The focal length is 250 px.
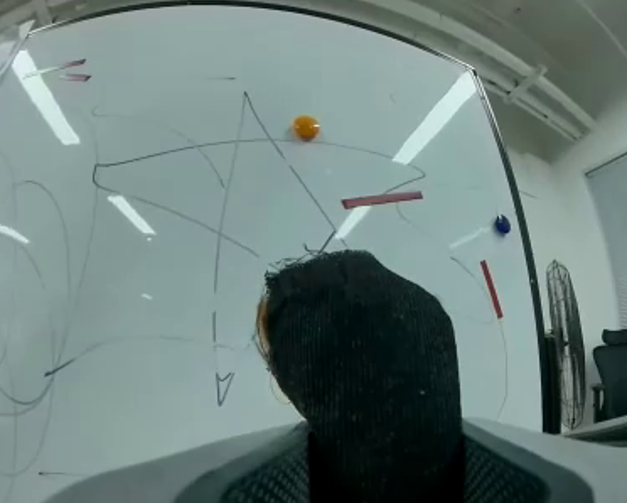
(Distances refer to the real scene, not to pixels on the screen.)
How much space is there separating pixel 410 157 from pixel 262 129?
184 mm

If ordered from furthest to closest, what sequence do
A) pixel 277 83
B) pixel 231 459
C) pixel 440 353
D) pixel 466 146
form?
pixel 466 146 > pixel 277 83 > pixel 440 353 > pixel 231 459

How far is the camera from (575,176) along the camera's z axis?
1.617 metres

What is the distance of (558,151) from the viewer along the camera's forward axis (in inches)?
70.06

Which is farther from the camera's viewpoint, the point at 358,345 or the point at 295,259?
the point at 295,259

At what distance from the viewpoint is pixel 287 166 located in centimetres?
27.6

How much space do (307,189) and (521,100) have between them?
222.4 cm

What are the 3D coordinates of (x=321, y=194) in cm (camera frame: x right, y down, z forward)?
(0.7, -5.9, 27.2)

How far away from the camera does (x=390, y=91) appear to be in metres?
0.353

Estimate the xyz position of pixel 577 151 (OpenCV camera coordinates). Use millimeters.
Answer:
(2398, -1122, 1599)

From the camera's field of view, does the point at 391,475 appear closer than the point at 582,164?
Yes

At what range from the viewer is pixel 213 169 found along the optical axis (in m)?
0.261

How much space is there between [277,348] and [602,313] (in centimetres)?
265.6

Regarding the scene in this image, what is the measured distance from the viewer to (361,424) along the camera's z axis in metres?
0.081

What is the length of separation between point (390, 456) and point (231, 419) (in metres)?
0.166

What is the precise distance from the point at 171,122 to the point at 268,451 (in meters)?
0.324

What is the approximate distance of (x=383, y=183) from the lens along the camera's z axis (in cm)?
29.2

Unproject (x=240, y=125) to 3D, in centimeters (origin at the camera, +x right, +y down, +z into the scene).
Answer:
(-8.5, -14.0, 28.4)

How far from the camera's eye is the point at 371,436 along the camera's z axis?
7.8 cm

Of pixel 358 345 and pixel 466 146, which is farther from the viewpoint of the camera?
pixel 466 146

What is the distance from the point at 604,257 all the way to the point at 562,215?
56.1 centimetres

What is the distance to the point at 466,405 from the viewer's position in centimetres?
21.8

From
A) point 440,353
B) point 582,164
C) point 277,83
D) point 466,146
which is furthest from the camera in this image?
point 582,164
